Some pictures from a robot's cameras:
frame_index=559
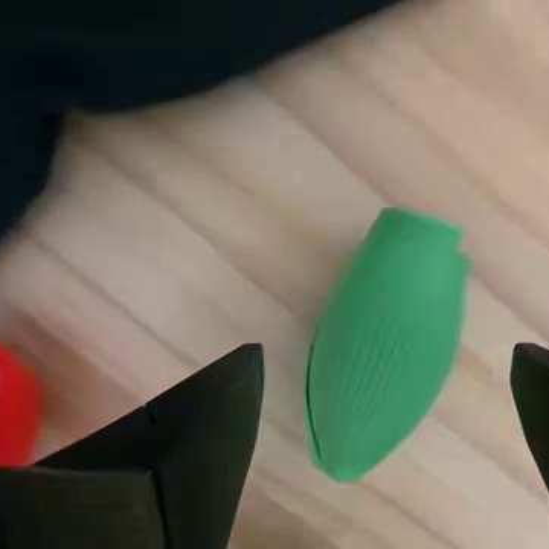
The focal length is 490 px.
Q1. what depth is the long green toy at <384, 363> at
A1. Estimated at 14 centimeters.

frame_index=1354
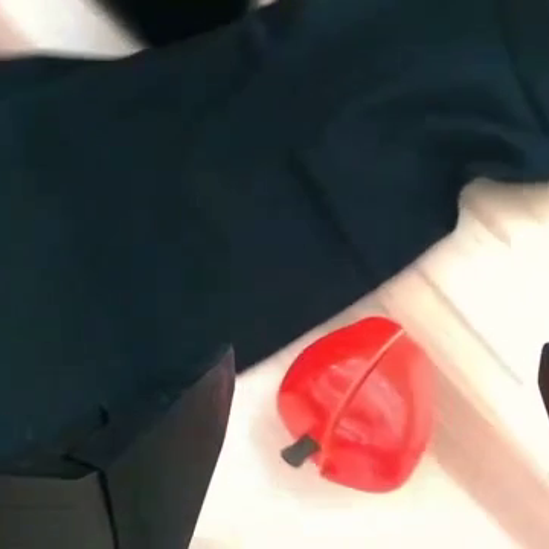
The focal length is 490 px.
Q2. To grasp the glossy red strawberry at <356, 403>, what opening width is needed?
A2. Around 5 centimeters across.

